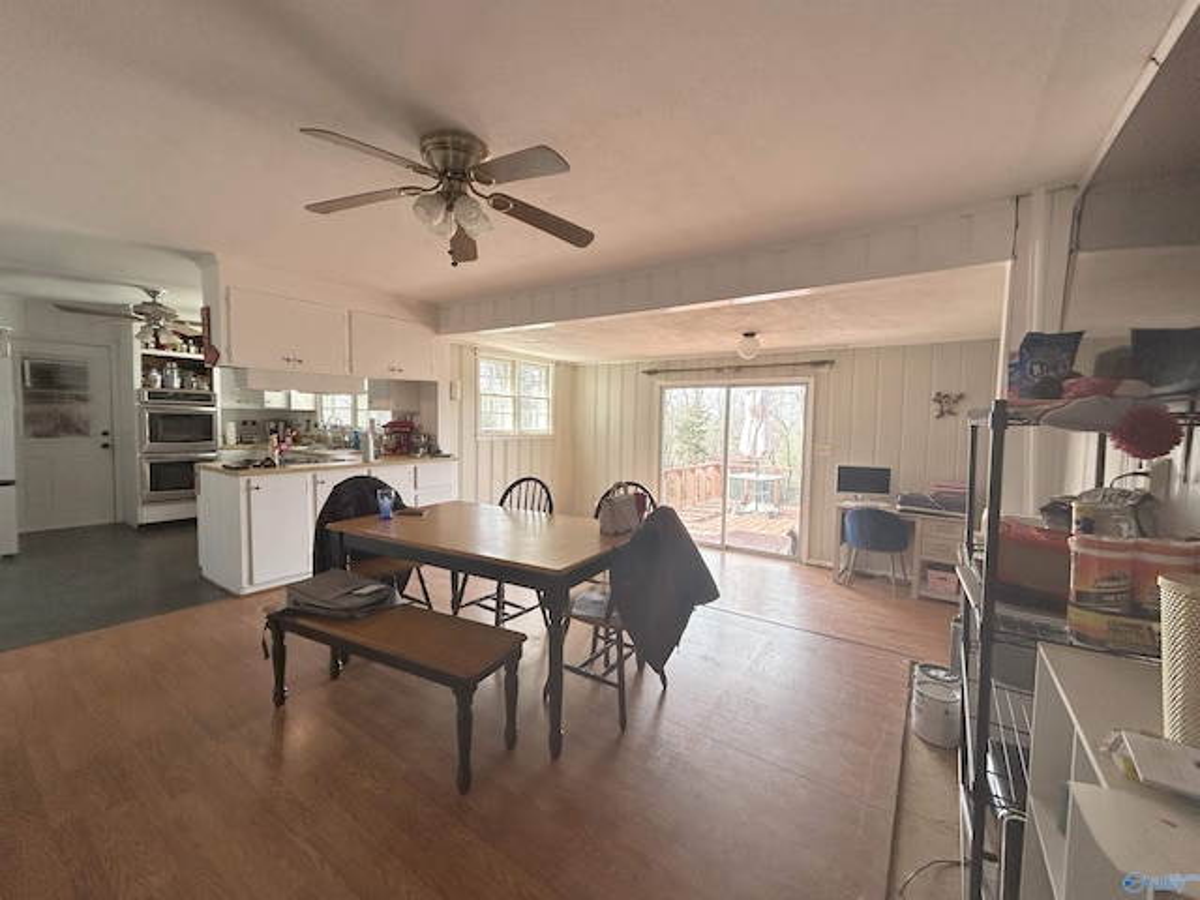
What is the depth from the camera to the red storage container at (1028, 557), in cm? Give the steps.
Edge pixels: (1033, 518), (1033, 606)
Physical size parallel to the image plane ≈ 20.3 cm
Size in the image = 606 − 518 = 88 px
Focal length ≈ 500 px
Distance = focal length × physical size / size in the image = 500 × 20.3 / 88 = 115.3 cm
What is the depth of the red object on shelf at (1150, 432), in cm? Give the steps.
Edge pixels: (1109, 433), (1182, 433)
Physical size parallel to the image plane ≈ 13.9 cm
Size in the image = 1182 − 1109 = 73 px
Distance = focal length × physical size / size in the image = 500 × 13.9 / 73 = 95.2 cm
